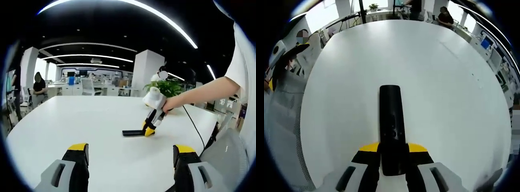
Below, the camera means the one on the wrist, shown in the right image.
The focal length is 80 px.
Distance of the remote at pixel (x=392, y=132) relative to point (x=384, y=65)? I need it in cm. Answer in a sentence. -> The Euclidean distance from point (x=384, y=65) to the remote at pixel (x=392, y=132) measures 15.5 cm.
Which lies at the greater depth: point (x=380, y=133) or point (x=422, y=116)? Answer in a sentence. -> Of point (x=380, y=133) and point (x=422, y=116), the one farther from the camera is point (x=422, y=116).
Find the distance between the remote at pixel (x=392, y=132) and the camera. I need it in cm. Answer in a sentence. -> Along the camera's viewing axis, the remote at pixel (x=392, y=132) is 11.3 cm out.
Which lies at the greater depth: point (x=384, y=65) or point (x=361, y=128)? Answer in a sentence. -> Of the two, point (x=384, y=65) and point (x=361, y=128), the farther is point (x=384, y=65).
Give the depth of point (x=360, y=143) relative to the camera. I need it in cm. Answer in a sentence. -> Along the camera's viewing axis, point (x=360, y=143) is 12.6 cm out.
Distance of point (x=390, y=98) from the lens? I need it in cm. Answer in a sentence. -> Along the camera's viewing axis, point (x=390, y=98) is 13.3 cm out.
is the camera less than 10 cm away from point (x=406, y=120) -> nope
